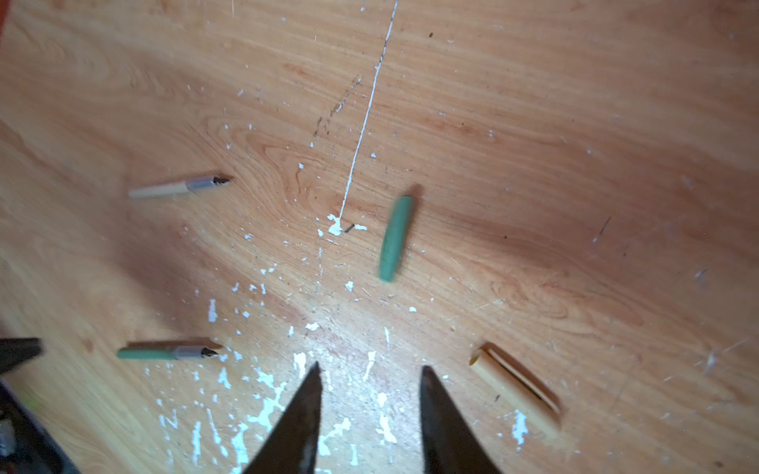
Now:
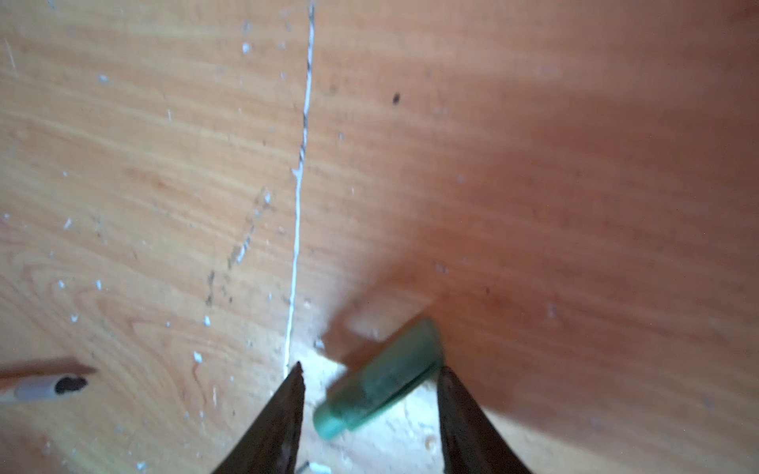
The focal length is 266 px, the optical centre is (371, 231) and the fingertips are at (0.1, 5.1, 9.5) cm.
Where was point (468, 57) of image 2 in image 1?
[465, 18]
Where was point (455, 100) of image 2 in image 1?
[457, 37]
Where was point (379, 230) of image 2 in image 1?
[413, 95]
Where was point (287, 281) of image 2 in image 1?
[361, 122]
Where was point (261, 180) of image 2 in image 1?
[358, 71]
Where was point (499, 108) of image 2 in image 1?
[476, 41]
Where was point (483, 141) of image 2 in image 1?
[467, 55]
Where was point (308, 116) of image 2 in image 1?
[387, 41]
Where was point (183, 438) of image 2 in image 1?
[279, 216]
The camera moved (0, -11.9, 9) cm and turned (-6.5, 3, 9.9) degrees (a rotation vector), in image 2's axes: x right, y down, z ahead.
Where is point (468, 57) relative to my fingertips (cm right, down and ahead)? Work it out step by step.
Same point in image 1: (465, 18)
Lens distortion: small, but non-square pixels can throw off triangulation
Estimated depth ≈ 8.4 cm
Right of the camera ≈ 3.1 cm
Down from the camera ≈ -5.1 cm
Offset = (right, down, depth) − fingertips = (3.1, -5.1, 8.4) − (0.1, 5.1, 9.5) = (3.0, -10.2, -1.1) cm
If I closed now, would that point be between the fingertips? no
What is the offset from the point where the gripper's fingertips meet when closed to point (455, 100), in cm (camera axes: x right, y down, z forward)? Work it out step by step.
Same point in image 1: (457, 37)
Lens distortion: small, but non-square pixels can throw off triangulation
Estimated depth ≈ 8.6 cm
Right of the camera ≈ 2.7 cm
Down from the camera ≈ -3.9 cm
Offset = (right, down, depth) − fingertips = (2.7, -3.9, 8.6) − (0.1, 5.1, 9.5) = (2.6, -9.0, -0.9) cm
If I closed now, would that point be between the fingertips? no
